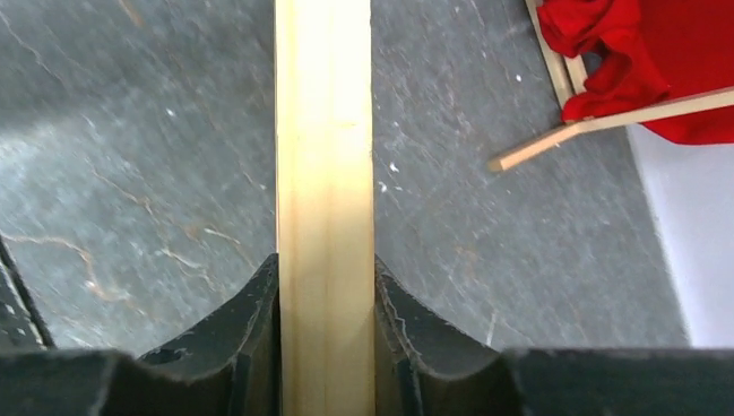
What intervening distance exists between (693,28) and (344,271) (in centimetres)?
54.3

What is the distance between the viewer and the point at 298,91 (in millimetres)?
112

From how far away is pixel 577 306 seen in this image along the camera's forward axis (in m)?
0.633

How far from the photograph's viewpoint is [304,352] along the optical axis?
0.111m

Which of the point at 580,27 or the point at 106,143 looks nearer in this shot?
the point at 106,143

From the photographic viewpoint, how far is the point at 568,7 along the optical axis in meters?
0.510

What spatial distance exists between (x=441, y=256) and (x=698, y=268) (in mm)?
402

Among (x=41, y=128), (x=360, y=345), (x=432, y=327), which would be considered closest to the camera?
(x=432, y=327)

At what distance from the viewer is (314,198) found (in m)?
0.113

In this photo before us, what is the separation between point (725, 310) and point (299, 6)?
30.93 inches

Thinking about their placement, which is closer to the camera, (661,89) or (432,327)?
(432,327)

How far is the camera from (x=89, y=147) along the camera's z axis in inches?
15.34

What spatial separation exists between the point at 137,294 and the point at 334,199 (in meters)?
0.356

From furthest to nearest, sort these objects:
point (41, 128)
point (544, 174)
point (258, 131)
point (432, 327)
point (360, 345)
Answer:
point (544, 174), point (258, 131), point (41, 128), point (360, 345), point (432, 327)

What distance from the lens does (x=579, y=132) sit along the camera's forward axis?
59.6cm

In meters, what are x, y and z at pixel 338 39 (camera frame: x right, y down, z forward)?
(-0.007, -0.039, 0.113)

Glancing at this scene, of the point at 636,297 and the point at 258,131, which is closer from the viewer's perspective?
the point at 258,131

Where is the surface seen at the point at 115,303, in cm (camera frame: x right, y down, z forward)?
(-21.3, 8.1, 39.8)

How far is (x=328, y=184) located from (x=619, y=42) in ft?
1.702

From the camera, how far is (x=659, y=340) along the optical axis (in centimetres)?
70.3

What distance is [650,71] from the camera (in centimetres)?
52.1

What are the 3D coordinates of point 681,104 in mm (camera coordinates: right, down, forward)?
(300, -99, 488)

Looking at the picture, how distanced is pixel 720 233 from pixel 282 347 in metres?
0.722
